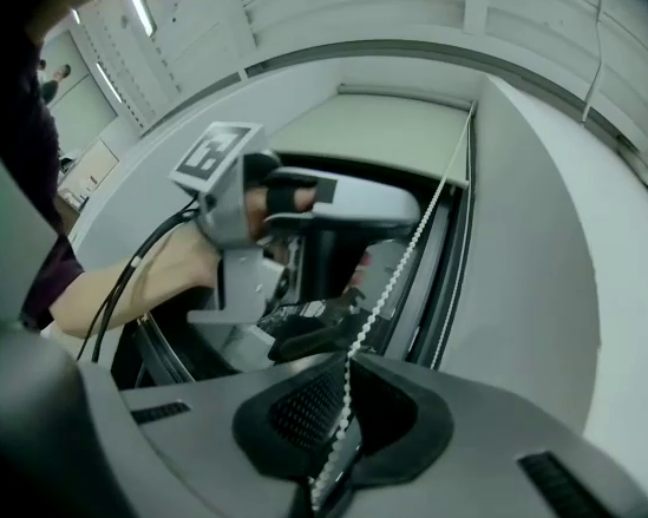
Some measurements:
- 3D distance between pixel (240,145) and pixel (403,107) (millimetres): 926
- roller blind position in the image: (368,130)
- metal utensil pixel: can't see any metal utensil
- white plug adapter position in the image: not visible
- pixel (236,124) depth estimate (millimetres): 118
